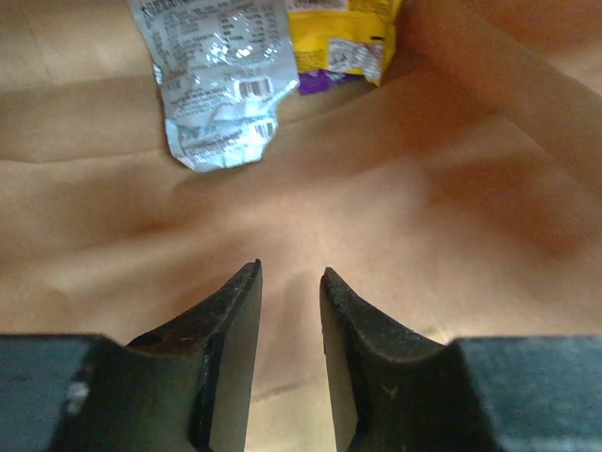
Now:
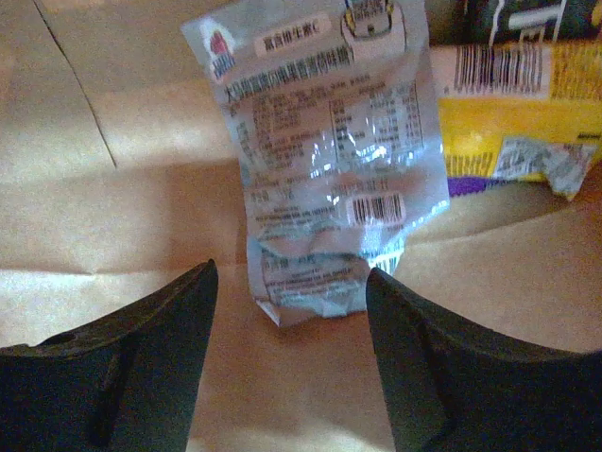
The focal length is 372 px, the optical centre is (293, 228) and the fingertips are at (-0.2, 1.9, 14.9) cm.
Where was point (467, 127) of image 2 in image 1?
[305, 31]
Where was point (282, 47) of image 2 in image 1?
out of view
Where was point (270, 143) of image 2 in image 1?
[179, 44]
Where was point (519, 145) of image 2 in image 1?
[339, 44]
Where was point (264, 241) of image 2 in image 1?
[179, 119]
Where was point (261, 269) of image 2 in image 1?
[178, 142]
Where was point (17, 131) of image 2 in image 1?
out of view
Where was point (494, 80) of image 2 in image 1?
[317, 1]
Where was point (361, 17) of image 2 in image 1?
out of view
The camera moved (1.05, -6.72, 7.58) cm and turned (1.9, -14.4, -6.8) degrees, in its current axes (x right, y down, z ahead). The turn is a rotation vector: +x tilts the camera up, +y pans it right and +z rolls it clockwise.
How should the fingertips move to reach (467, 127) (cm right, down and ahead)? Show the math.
In image 1: (305, 31)
Lens distortion: small
Corrected for the turn = (305, 31) rotated by (-1.9, 14.4, 6.8) degrees = (424, 46)
Disparity in y = 46 − 127 = -81 px
Pixels from centre = 46 − 228 = -182 px
Depth = (focal length × move down − pixels from centre × move ahead) ÷ disparity = (372 × (-6.72) − (-182) × 7.58) ÷ (-81) = (-2499.84 − (-1379.56)) ÷ (-81) = -1120.28 ÷ (-81) = 13.8 cm
Right of the camera = (x − centre x) × depth ÷ focal length = (467 − 293) × 13.8 ÷ 372 = 6.5 cm
Down from the camera = (y − centre y) × depth ÷ focal length = (127 − 228) × 13.8 ÷ 372 = -3.7 cm
From the fingertips = (right, down, depth) − fingertips = (6.5, -3.7, 13.8) − (-0.2, 1.9, 14.9) = (6.7, -5.6, -1.1) cm
If I closed now, would that point be between the fingertips? no
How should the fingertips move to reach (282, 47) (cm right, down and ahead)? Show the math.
In image 1: out of view, so can't triangulate
Depth by eye ≈ 14.5 cm
Right of the camera = (x − centre x) × depth ÷ focal length = (282 − 293) × 14.5 ÷ 372 = -0.4 cm
Down from the camera = (y − centre y) × depth ÷ focal length = (47 − 228) × 14.5 ÷ 372 = -7.1 cm
From the fingertips = (right, down, depth) − fingertips = (-0.4, -7.1, 14.5) − (-0.2, 1.9, 14.9) = (-0.2, -9.0, -0.4) cm
If I closed now, would that point be between the fingertips? no
